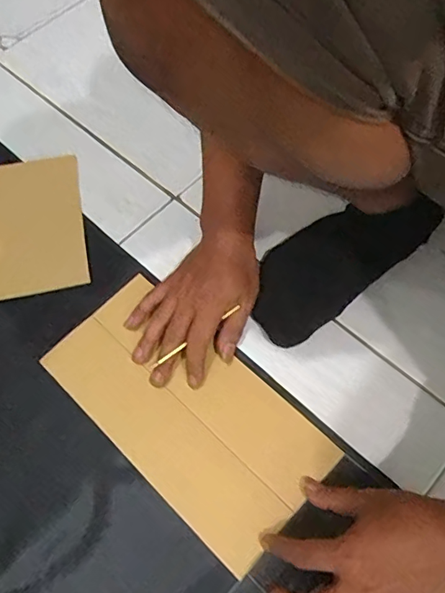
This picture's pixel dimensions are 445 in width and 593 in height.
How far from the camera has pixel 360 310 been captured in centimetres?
49.9

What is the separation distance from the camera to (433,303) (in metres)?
0.505

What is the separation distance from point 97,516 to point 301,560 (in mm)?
219

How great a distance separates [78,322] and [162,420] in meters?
0.146

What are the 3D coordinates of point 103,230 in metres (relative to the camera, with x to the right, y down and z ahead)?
(-0.139, -0.077, 0.572)

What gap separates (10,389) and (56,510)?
128 millimetres

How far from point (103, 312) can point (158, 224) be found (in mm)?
128

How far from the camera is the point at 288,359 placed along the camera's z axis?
19.34 inches

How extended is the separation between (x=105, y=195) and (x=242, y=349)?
25.7 cm

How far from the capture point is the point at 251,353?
1.627 ft

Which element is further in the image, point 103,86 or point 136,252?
point 103,86

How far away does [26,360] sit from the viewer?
0.508m

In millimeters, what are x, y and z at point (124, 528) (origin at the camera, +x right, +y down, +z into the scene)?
(-100, 235, 495)

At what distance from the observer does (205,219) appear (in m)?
0.502

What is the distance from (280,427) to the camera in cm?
46.5

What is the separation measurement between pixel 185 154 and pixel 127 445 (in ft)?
1.197

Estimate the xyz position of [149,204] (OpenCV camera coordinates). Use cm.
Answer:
(-8.7, -11.0, 58.7)

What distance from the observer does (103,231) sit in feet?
1.875

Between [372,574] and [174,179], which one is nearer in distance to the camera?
[372,574]

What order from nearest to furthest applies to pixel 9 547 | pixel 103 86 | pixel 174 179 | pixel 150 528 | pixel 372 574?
pixel 372 574
pixel 9 547
pixel 150 528
pixel 174 179
pixel 103 86

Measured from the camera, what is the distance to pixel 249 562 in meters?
0.409

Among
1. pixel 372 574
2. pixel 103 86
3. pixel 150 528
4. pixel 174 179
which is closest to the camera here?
pixel 372 574

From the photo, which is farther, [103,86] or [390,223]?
[103,86]
